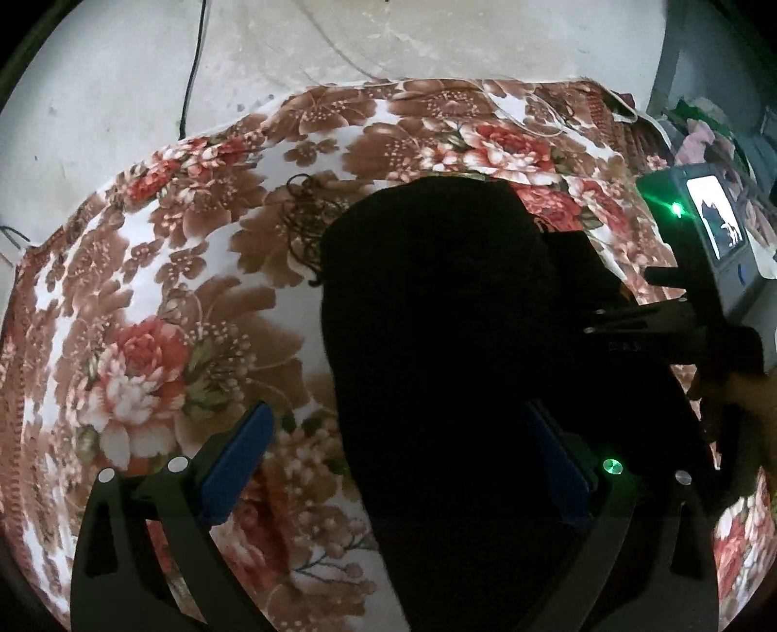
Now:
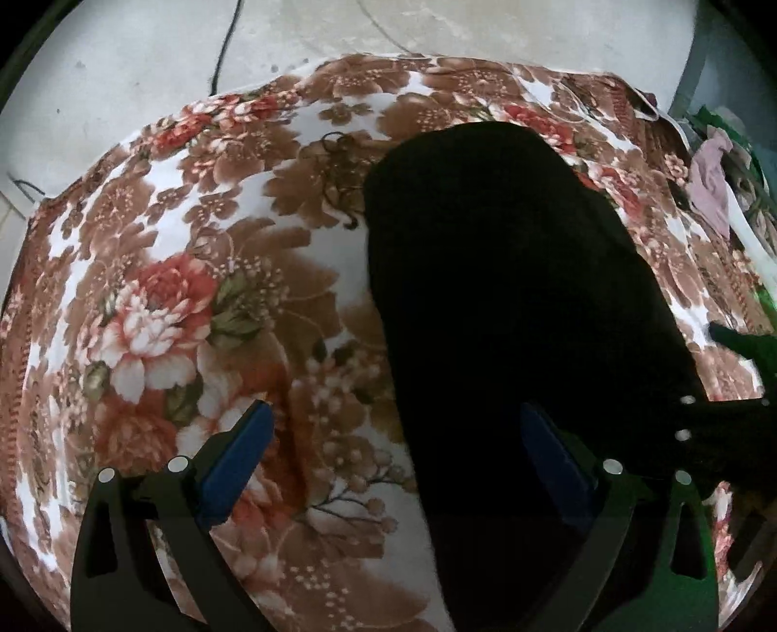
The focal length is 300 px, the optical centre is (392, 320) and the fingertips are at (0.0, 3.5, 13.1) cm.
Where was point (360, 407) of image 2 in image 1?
[332, 478]
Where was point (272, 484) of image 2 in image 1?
[255, 550]
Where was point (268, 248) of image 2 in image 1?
[235, 310]
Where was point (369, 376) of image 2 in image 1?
[338, 446]
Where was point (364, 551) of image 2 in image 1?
[347, 609]
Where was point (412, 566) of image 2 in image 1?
[393, 621]
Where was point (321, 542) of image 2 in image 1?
[306, 601]
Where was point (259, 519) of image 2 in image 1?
[247, 579]
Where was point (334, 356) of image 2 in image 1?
[303, 427]
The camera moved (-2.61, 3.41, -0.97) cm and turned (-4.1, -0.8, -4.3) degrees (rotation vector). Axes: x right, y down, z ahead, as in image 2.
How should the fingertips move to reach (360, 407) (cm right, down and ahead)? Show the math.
In image 1: (332, 478)
Lens distortion: too large to triangulate
Depth ≈ 21.3 cm
Right of the camera ≈ -2.4 cm
Down from the camera ≈ 6.4 cm
Offset = (right, down, depth) − fingertips = (-2.4, 6.4, 21.3) − (0.0, 3.5, 13.1) = (-2.4, 2.9, 8.2) cm
Would the fingertips close on that exact spot? no
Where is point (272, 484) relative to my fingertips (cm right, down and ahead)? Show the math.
In image 1: (255, 550)
Lens distortion: too large to triangulate
Depth ≈ 17.7 cm
Right of the camera ≈ -8.6 cm
Down from the camera ≈ 11.7 cm
Offset = (right, down, depth) − fingertips = (-8.6, 11.7, 17.7) − (0.0, 3.5, 13.1) = (-8.6, 8.2, 4.6) cm
Would the fingertips close on that exact spot? no
